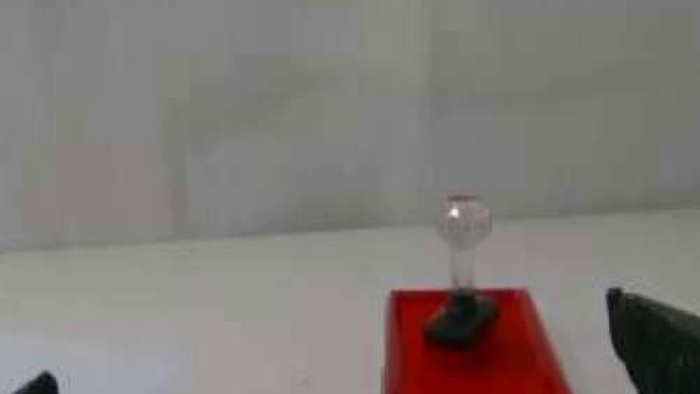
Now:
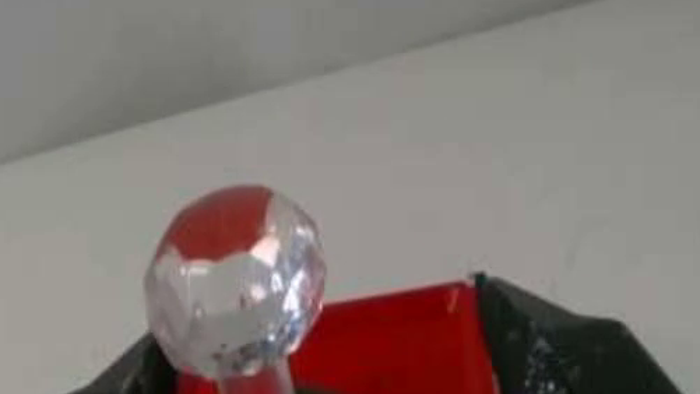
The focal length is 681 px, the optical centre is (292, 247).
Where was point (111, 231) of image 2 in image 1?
[309, 272]
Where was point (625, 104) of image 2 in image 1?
[602, 255]
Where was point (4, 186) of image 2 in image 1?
[227, 246]
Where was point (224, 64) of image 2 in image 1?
[366, 203]
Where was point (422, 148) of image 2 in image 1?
[489, 259]
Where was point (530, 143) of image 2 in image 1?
[549, 264]
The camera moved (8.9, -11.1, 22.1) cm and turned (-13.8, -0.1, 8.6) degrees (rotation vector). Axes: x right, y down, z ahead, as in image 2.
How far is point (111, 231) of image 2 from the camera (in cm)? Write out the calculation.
In image 1: (309, 272)
Lens distortion: small
With the camera's turn undone = (309, 272) rotated by (13.8, 0.1, -8.6) degrees = (302, 104)
Parallax in x = 302 − 111 = 191 px
Pixels from centre = 302 − 292 = 10 px
Depth = (focal length × move right − pixels from centre × move ahead) ÷ parallax = (681 × 8.9 − 10 × 22.1) ÷ 191 = (6060.9 − 221) ÷ 191 = 5839.9 ÷ 191 = 30.6 cm
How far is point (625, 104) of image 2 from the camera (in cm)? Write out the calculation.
In image 1: (602, 255)
Lens distortion: small, but non-square pixels can throw off triangulation
Depth by eye ≈ 28.7 cm
